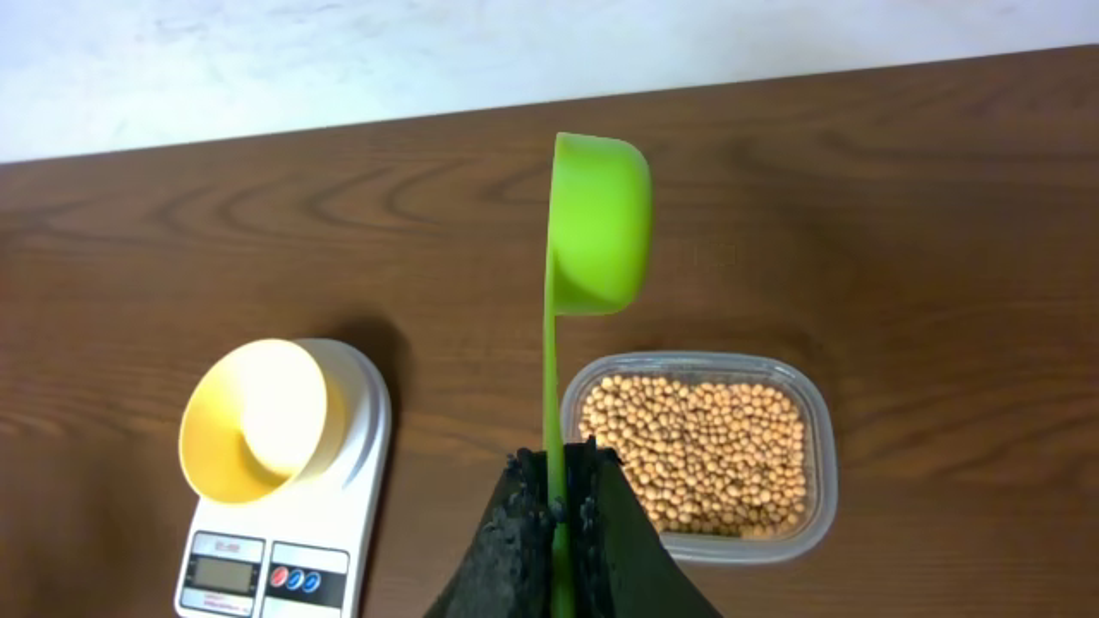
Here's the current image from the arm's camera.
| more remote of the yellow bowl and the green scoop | the yellow bowl |
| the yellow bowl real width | 12 cm |
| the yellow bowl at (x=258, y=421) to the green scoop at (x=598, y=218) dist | 40 cm |
